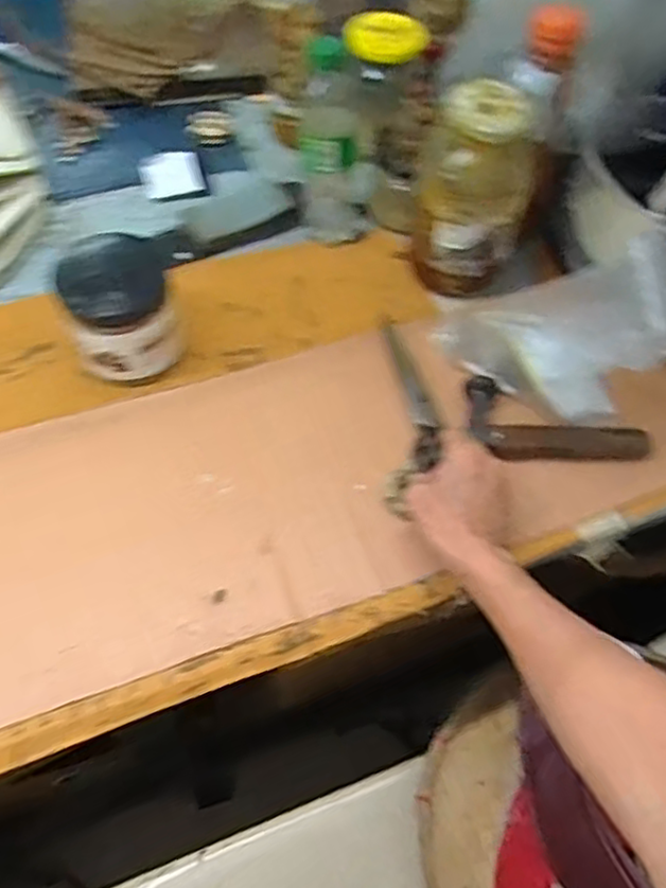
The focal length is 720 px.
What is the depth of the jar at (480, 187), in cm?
63.2
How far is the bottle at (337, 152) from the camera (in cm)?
65.5
